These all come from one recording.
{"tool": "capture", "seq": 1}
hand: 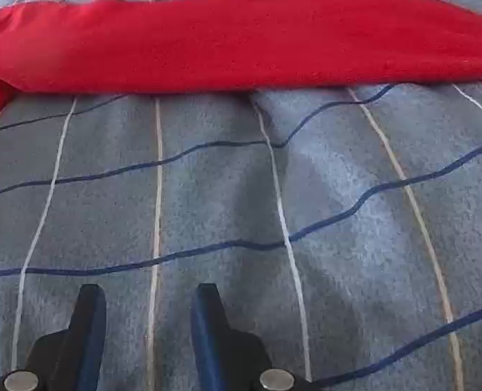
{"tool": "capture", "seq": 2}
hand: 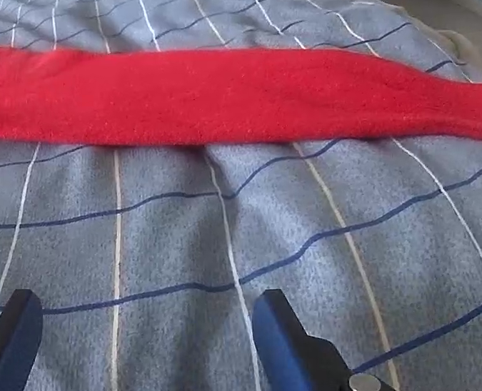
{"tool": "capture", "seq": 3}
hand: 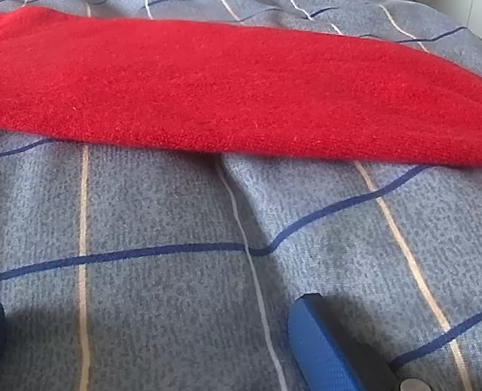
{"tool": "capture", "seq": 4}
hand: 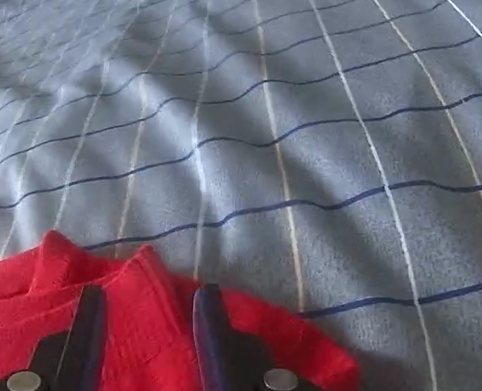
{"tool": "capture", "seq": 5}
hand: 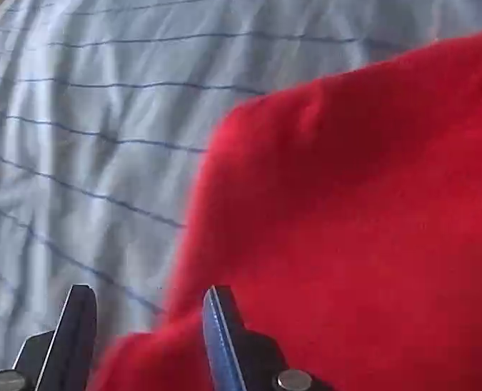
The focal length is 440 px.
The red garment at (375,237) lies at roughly 0.18 m from the camera.
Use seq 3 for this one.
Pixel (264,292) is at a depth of 0.11 m.
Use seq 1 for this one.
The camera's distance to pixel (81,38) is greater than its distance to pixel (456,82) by 0.08 m.
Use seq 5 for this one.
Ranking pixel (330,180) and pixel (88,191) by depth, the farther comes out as pixel (88,191).
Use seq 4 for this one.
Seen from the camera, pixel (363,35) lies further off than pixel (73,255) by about 0.07 m.
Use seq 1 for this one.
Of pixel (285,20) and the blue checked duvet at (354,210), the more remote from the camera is pixel (285,20).
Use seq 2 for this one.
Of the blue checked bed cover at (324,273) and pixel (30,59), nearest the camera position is the blue checked bed cover at (324,273).
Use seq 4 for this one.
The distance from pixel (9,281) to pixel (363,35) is 0.28 m.
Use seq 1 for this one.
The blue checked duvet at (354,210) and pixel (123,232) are 0.08 m apart.
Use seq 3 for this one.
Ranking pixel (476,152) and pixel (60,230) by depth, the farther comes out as pixel (476,152).
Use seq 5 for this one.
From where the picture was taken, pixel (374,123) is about 0.20 m away.
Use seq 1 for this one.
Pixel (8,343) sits 0.13 m from the camera.
